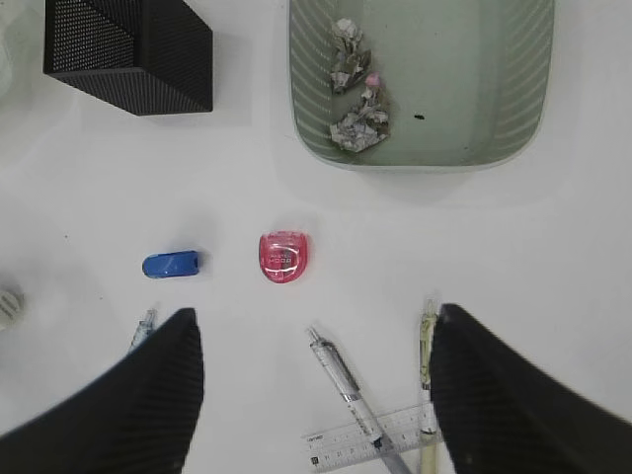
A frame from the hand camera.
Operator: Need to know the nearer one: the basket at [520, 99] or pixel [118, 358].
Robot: The basket at [520, 99].
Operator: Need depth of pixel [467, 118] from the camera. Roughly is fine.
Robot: Approximately 37 cm.
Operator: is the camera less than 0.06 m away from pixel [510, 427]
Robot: No.
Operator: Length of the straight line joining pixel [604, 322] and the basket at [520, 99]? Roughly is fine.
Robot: Approximately 17 cm.
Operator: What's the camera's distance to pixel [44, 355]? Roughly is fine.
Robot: Approximately 43 cm.
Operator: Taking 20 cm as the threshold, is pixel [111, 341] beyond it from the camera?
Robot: Yes.
